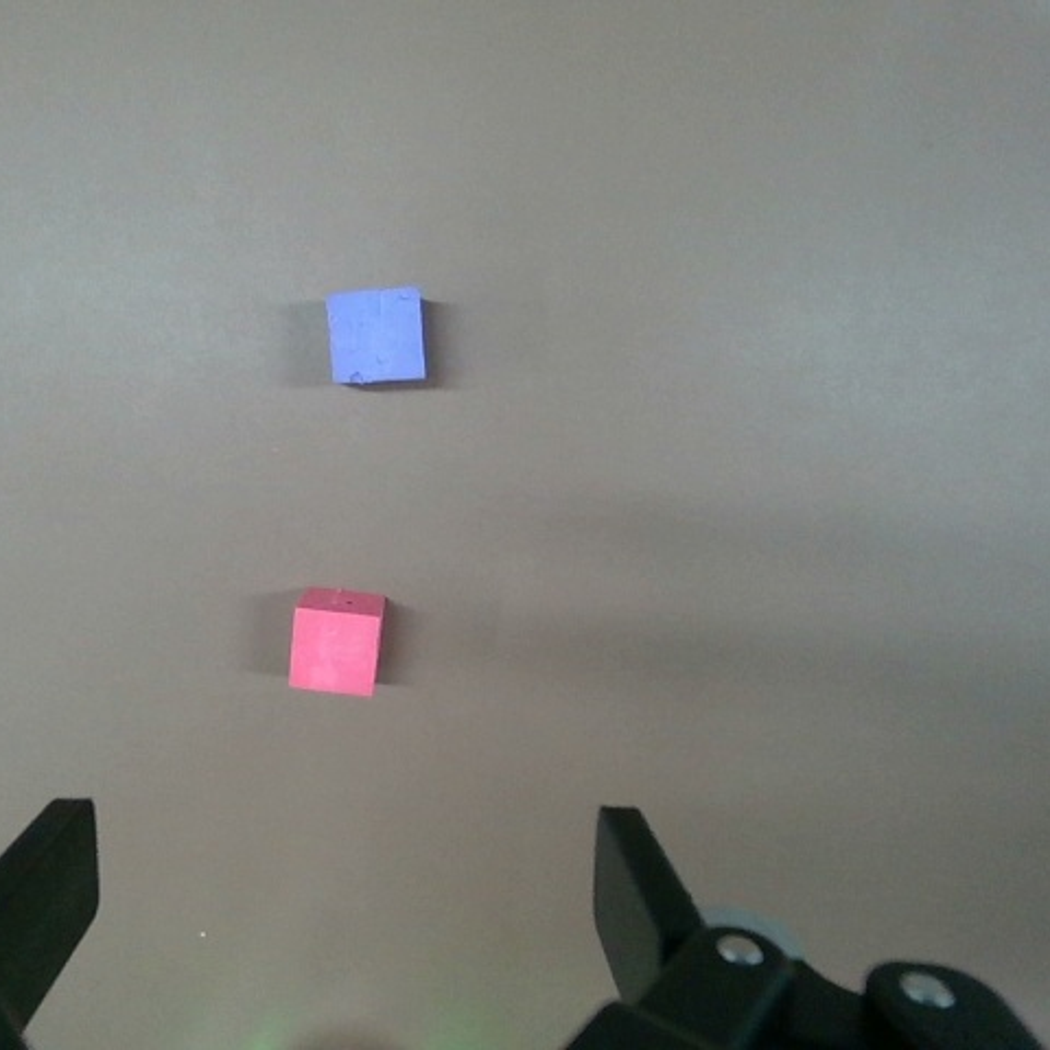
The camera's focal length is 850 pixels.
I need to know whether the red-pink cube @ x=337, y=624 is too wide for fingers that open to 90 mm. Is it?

No

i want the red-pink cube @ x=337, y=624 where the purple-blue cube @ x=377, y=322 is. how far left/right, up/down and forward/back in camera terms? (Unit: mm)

28 mm to the right, 201 mm up, 37 mm back

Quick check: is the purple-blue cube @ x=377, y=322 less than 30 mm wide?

No

